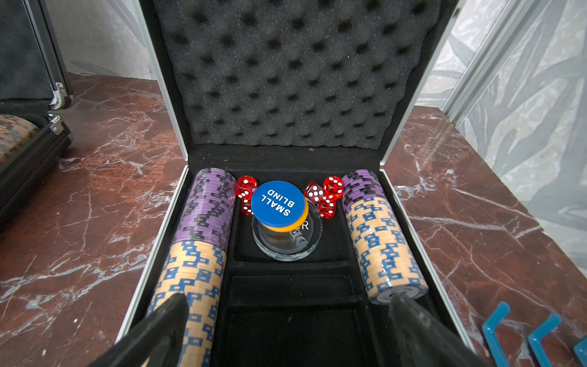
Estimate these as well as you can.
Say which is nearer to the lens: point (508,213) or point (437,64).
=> That would be point (508,213).
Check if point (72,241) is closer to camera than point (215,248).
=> No
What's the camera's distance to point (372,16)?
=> 5.8 inches from the camera.
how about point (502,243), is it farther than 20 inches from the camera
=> No
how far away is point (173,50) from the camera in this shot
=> It's about 6.0 inches away.
